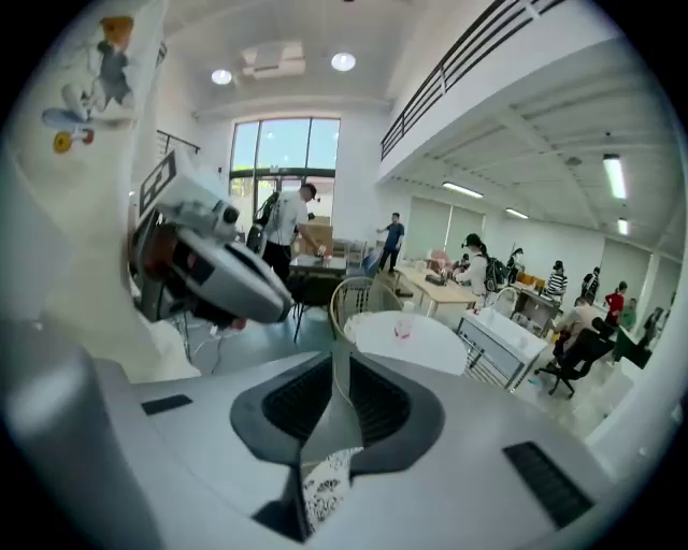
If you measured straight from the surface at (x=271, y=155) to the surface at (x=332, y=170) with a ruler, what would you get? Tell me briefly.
Somewhere around 1.59 meters.
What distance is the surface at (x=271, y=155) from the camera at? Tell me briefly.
Depth: 3.28 meters.
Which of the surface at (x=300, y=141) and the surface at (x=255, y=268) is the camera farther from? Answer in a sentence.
The surface at (x=300, y=141) is farther.
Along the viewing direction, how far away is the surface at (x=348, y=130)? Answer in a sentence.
It's roughly 3.18 meters from the lens.
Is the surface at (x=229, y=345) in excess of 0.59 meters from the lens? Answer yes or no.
Yes.
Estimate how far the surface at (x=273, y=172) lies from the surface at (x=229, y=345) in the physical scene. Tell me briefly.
approx 3.86 meters
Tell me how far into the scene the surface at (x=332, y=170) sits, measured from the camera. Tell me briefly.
Looks like 3.53 meters.
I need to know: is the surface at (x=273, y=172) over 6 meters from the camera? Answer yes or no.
No.
